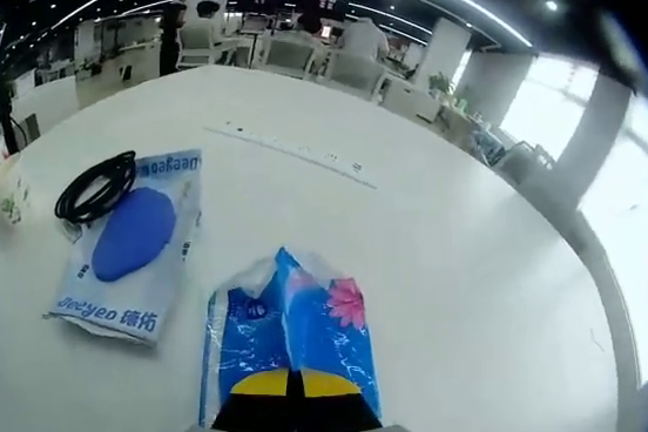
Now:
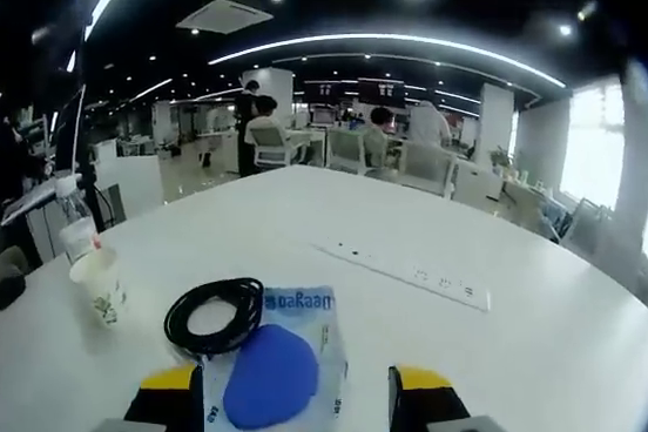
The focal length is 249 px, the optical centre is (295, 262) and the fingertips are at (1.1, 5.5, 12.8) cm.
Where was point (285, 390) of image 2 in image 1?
[143, 241]
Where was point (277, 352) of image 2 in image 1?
[142, 210]
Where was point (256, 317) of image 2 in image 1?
[130, 183]
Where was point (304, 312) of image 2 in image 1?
[172, 174]
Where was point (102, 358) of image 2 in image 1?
[10, 252]
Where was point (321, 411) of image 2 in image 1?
[171, 256]
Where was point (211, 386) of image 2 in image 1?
[86, 249]
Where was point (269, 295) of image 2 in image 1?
[144, 164]
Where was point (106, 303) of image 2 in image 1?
[10, 203]
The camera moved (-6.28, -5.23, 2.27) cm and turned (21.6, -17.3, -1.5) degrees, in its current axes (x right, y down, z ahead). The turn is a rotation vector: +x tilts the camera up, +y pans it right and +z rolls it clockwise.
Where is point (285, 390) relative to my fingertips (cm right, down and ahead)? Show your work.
Match in image 1: (143, 241)
Lens distortion: too large to triangulate
Depth ≈ 18.5 cm
Right of the camera ≈ -0.8 cm
Down from the camera ≈ 10.5 cm
Offset = (right, down, depth) − fingertips = (-0.8, 10.5, 18.5) − (1.1, 5.5, 12.8) = (-1.9, 5.0, 5.7) cm
Between the fingers? no
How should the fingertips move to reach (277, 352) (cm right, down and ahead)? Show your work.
Match in image 1: (142, 210)
Lens distortion: too large to triangulate
Depth ≈ 21.7 cm
Right of the camera ≈ -1.6 cm
Down from the camera ≈ 8.3 cm
Offset = (right, down, depth) − fingertips = (-1.6, 8.3, 21.7) − (1.1, 5.5, 12.8) = (-2.7, 2.8, 8.9) cm
Between the fingers? no
